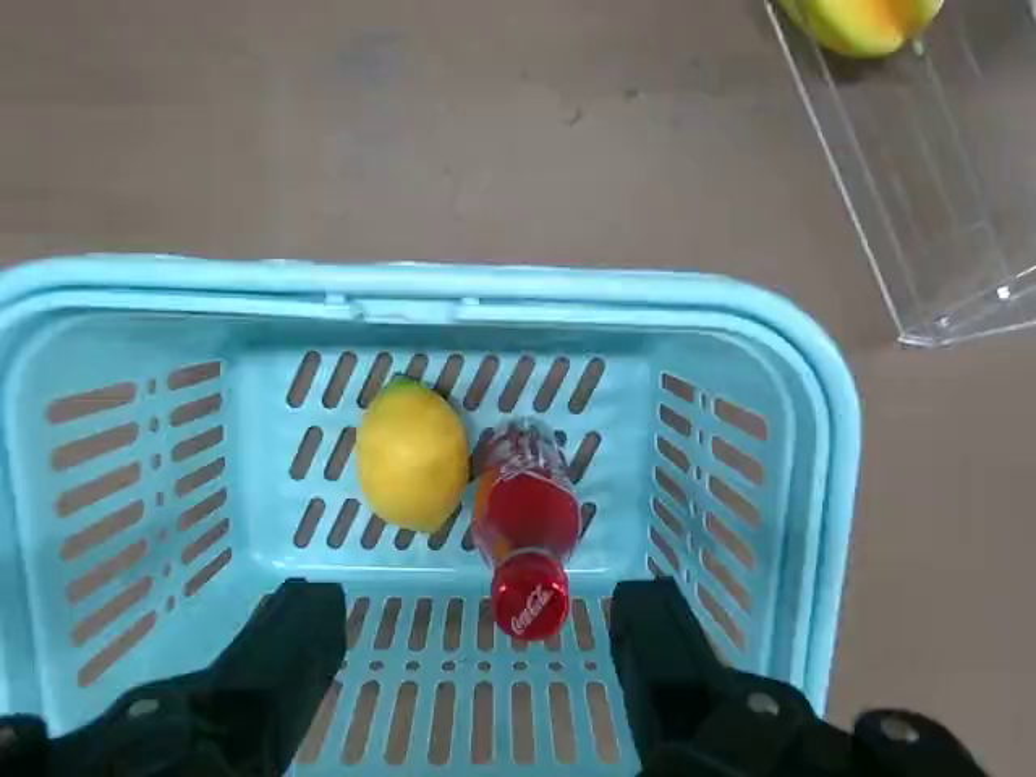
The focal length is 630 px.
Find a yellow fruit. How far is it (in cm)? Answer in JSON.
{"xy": [411, 455], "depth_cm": 33.8}
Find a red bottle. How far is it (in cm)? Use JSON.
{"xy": [531, 513], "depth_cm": 26.5}
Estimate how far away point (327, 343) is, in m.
0.382
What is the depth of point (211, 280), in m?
0.202
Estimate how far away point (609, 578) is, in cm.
41.1
